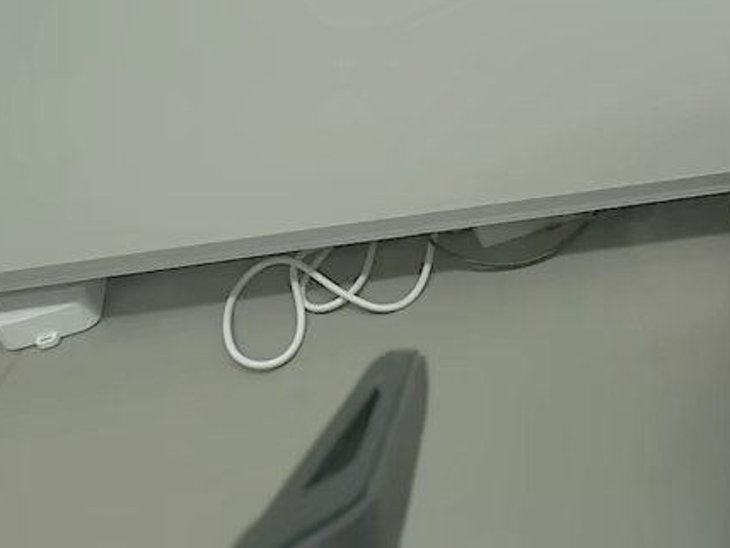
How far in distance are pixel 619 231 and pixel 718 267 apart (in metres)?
0.111

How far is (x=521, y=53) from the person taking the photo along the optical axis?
25.14 inches

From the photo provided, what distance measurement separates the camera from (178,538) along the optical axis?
2.121ft

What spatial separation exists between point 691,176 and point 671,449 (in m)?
0.248

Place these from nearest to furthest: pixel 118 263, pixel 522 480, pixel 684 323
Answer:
pixel 522 480 → pixel 684 323 → pixel 118 263

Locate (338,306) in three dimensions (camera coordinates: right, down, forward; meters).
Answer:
(-0.022, 0.030, 0.804)

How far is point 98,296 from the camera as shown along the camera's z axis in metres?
0.903

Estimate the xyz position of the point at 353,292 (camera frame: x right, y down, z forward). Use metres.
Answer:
(-0.008, 0.017, 0.804)

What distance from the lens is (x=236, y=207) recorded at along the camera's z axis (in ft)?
2.530

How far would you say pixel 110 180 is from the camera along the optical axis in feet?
2.532

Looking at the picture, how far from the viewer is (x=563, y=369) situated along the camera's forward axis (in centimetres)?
66.1

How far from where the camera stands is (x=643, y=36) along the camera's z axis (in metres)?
0.614

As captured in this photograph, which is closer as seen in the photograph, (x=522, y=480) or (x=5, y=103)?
(x=522, y=480)

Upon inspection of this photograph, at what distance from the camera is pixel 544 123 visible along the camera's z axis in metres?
0.672

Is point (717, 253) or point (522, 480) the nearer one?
point (522, 480)

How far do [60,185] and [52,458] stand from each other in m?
0.224

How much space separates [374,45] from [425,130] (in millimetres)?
77
